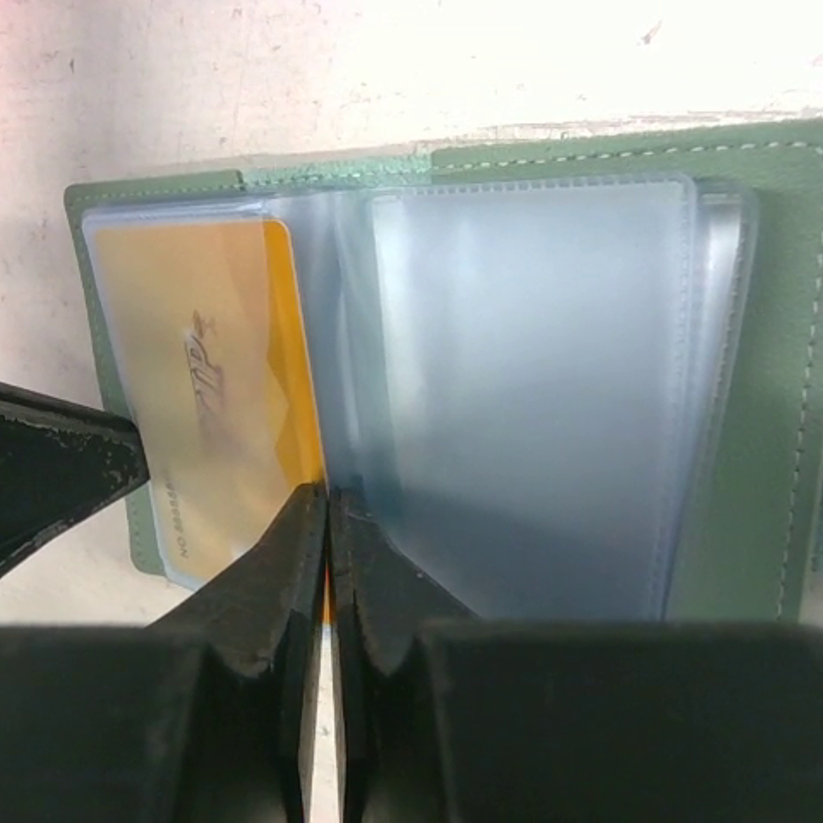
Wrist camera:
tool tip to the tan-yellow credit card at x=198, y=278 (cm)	5
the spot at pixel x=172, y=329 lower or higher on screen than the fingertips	higher
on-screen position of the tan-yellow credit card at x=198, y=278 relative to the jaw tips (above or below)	above
